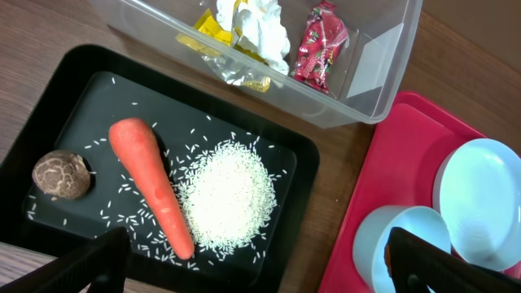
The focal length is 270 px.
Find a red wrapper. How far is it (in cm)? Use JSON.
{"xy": [326, 31], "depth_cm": 31.8}
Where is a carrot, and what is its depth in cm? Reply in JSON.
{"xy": [131, 134], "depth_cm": 24.4}
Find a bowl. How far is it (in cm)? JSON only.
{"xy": [418, 219], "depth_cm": 32.3}
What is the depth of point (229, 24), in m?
0.294
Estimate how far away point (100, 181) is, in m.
0.266
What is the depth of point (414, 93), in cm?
36.6
